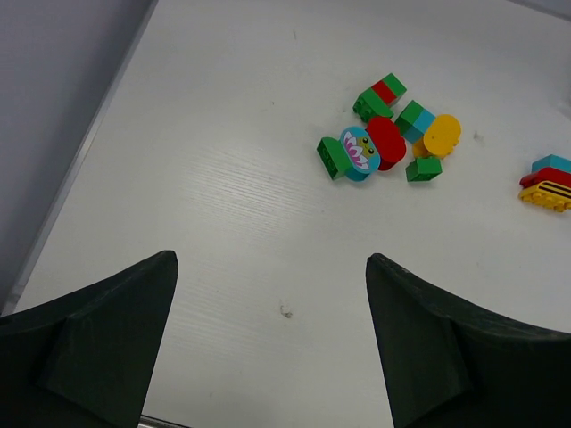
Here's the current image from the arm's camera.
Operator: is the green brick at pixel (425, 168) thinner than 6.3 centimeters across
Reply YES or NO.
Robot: YES
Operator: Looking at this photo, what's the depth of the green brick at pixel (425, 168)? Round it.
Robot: approx. 0.42 meters
